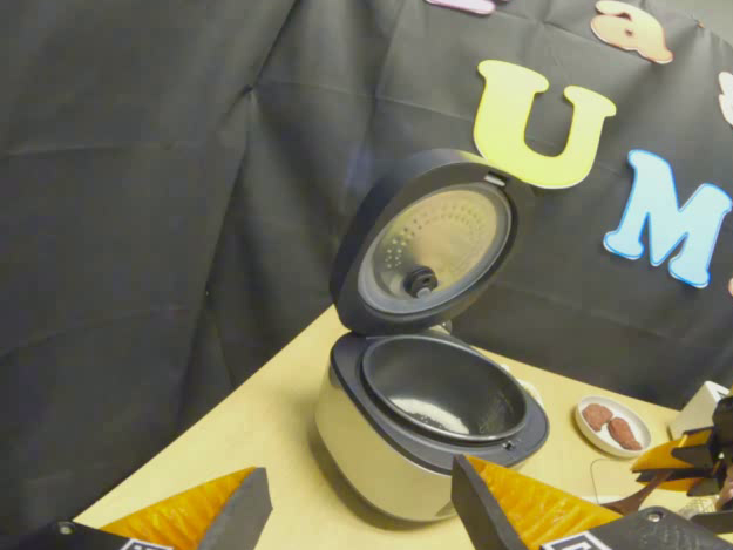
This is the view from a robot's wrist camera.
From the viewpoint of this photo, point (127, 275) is 69.2 cm away.
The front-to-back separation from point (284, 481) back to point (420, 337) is 12.7 cm.
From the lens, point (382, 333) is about 50.1 cm away.
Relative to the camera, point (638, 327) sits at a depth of 83.1 cm.
